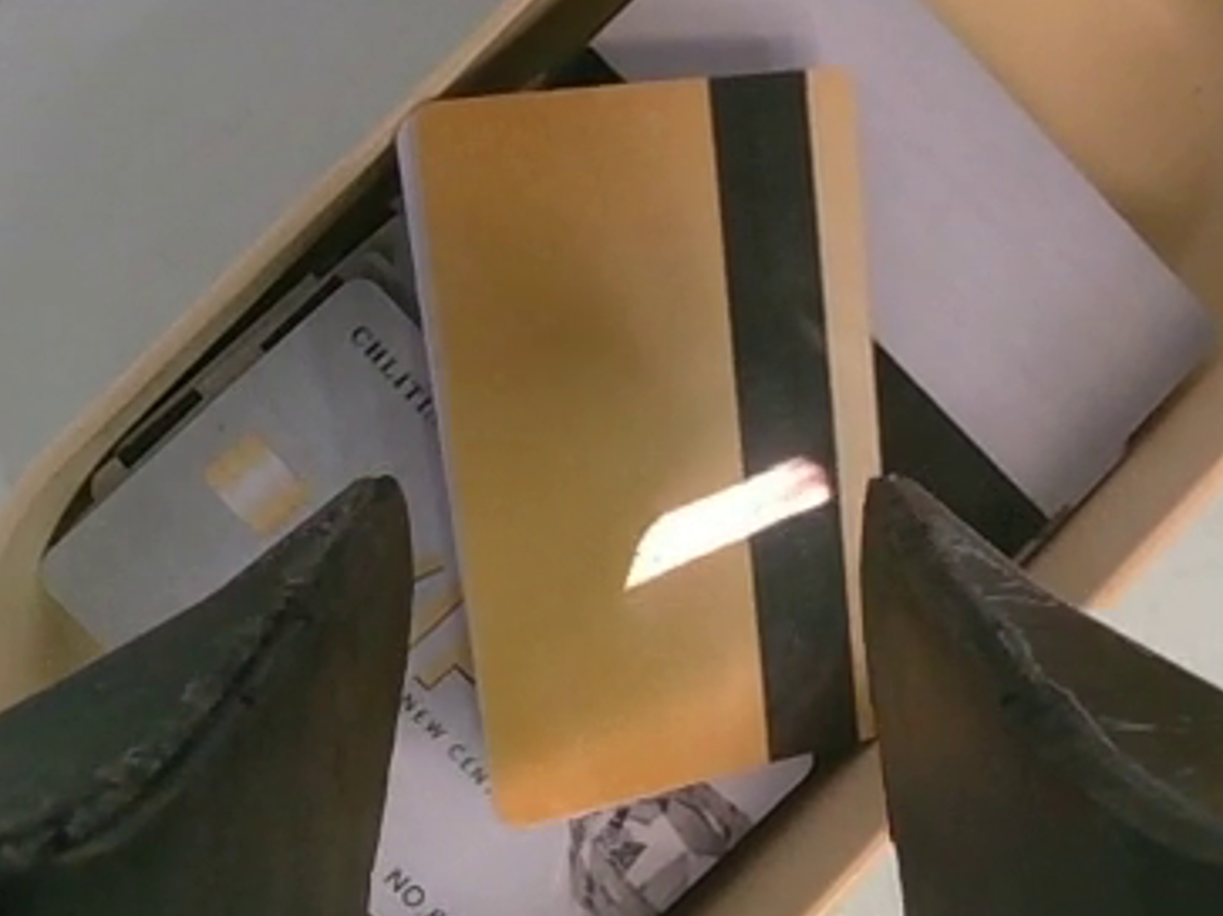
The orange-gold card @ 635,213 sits 168 millimeters from the camera.
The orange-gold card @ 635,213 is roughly 54 millimeters across.
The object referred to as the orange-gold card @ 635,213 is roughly 85 millimeters long.
